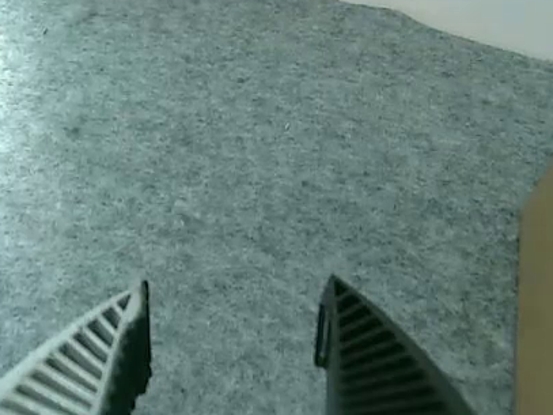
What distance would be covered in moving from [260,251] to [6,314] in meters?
0.107

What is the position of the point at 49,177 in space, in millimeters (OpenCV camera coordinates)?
(-107, -14, 280)

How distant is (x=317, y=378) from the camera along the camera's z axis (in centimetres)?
23.1

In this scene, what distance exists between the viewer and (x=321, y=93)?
0.359 m

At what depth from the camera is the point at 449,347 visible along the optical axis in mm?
251

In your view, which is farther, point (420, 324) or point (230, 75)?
point (230, 75)

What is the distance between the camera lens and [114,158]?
29.6 cm

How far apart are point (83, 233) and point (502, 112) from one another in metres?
0.251

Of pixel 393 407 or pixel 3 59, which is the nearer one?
pixel 393 407

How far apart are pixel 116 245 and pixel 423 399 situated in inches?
7.31

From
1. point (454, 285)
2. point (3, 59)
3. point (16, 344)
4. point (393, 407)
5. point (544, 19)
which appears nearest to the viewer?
point (393, 407)

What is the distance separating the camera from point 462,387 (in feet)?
0.786

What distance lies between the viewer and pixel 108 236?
0.859 ft

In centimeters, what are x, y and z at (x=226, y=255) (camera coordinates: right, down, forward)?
(-2.2, 2.1, 26.5)

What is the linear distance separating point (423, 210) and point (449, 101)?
9.8cm

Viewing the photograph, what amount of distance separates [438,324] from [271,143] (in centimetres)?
12.3

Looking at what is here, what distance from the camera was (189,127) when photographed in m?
0.321

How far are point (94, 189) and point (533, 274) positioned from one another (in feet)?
0.634

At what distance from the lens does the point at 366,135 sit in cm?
33.7

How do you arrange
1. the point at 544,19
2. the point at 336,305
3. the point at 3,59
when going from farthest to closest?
the point at 544,19 → the point at 3,59 → the point at 336,305

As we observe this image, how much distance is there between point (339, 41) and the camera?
0.401 meters

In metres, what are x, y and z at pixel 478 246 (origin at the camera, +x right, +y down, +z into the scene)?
(0.092, 0.018, 0.292)

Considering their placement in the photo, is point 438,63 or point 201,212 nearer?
point 201,212
